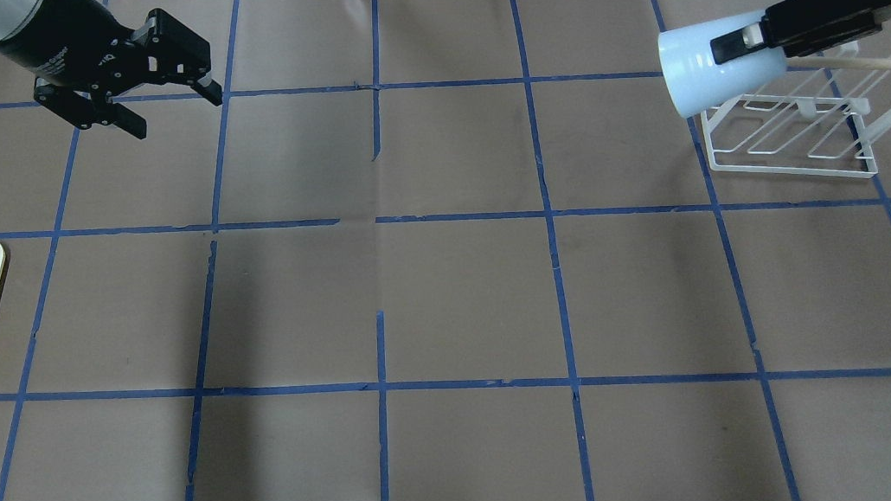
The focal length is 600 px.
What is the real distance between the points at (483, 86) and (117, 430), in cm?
73.3
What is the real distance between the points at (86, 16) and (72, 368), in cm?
54.4
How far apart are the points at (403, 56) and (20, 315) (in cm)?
70.2
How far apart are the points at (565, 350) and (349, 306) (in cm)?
29.1
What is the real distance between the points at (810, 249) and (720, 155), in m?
0.175
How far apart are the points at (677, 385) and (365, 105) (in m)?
0.594
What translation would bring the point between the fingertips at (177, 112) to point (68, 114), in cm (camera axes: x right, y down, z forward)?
-8.5, 0.9, -3.8
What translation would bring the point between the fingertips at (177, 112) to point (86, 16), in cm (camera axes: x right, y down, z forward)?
-2.6, -4.5, -13.3
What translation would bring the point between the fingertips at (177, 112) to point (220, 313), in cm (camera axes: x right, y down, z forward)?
-2.2, 22.8, 26.2
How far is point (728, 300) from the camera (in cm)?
80.5
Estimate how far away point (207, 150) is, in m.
0.949
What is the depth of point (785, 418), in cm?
74.4
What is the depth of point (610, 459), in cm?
73.6
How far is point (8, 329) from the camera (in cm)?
84.5
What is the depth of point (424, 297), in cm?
83.2
